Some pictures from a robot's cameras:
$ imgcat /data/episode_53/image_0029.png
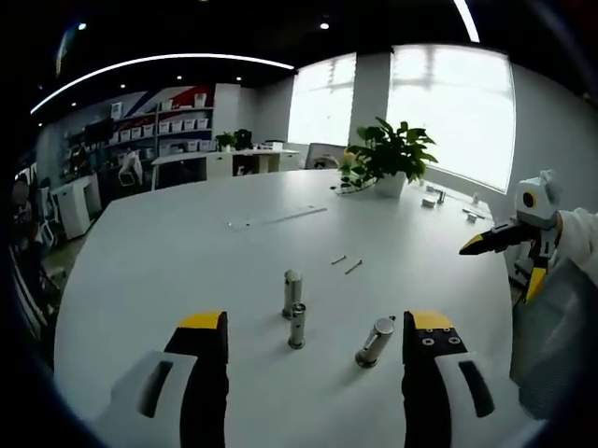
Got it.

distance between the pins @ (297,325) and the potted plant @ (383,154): 801 millimetres
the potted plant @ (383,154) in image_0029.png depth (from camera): 779 millimetres
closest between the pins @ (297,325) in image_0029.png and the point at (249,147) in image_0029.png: The pins @ (297,325) in image_0029.png
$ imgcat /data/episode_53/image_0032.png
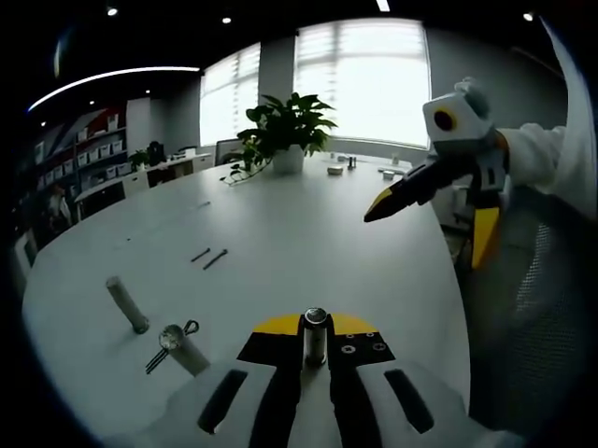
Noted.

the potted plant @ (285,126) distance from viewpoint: 709 millimetres
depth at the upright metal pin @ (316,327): 110 millimetres
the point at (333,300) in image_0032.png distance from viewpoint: 203 millimetres
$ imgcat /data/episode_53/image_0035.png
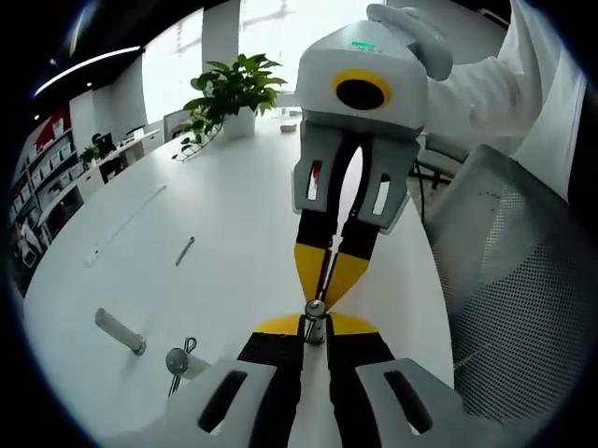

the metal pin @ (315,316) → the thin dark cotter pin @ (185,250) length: 212 millimetres
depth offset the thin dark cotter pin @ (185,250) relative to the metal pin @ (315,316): 112 millimetres
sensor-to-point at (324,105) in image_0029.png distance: 3197 millimetres
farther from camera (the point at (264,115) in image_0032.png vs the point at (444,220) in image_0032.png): The point at (444,220) in image_0032.png
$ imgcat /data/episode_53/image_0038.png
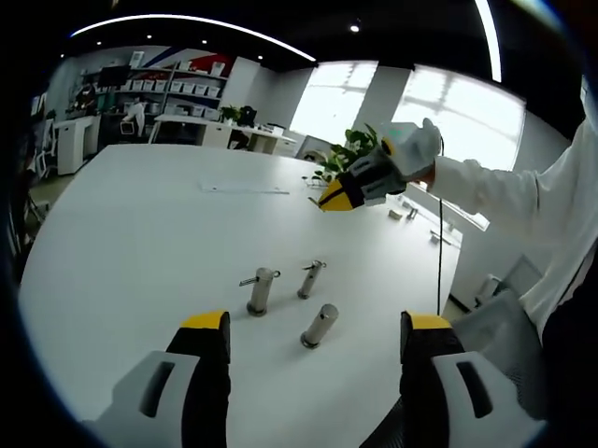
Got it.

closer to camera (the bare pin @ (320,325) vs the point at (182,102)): The bare pin @ (320,325)
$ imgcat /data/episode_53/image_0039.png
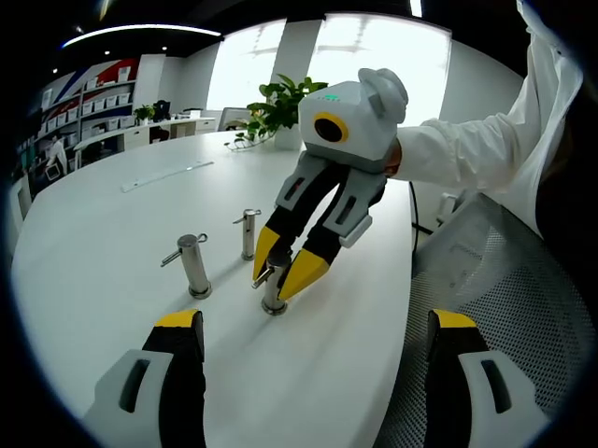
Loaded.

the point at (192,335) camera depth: 69 millimetres
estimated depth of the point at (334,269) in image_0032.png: 253 millimetres
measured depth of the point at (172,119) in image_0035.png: 1381 millimetres
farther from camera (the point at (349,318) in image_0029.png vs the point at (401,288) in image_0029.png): The point at (401,288) in image_0029.png
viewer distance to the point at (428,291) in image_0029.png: 285 millimetres
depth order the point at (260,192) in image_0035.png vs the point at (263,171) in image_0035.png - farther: The point at (263,171) in image_0035.png
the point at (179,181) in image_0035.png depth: 414 millimetres
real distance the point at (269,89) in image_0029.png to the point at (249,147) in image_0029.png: 2378 millimetres
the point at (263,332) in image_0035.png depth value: 83 millimetres
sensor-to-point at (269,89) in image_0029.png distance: 4301 millimetres
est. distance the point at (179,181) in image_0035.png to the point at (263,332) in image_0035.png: 487 millimetres
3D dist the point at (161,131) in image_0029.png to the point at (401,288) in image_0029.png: 5346 millimetres
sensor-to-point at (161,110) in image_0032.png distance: 3421 millimetres
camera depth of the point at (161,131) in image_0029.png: 3258 millimetres
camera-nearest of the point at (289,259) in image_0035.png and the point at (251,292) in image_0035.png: The point at (251,292) in image_0035.png
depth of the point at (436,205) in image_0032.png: 2061 millimetres
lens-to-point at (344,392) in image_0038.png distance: 163 millimetres
